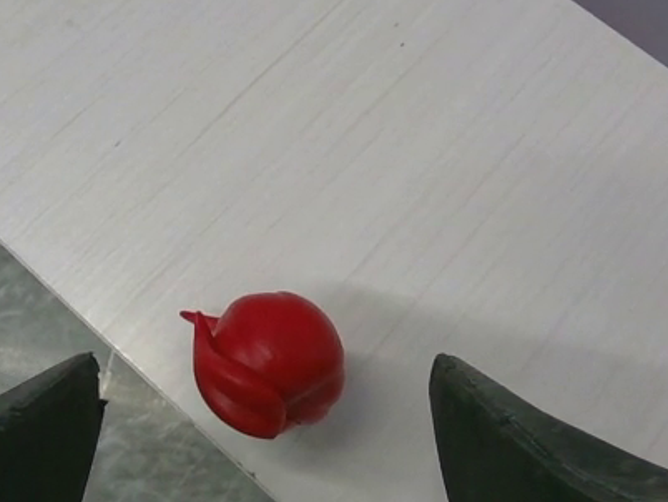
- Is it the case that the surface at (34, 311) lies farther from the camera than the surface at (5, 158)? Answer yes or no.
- yes
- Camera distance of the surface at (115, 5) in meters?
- 0.228 m
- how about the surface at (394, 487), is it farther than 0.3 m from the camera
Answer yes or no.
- no
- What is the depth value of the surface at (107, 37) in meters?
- 0.223 m
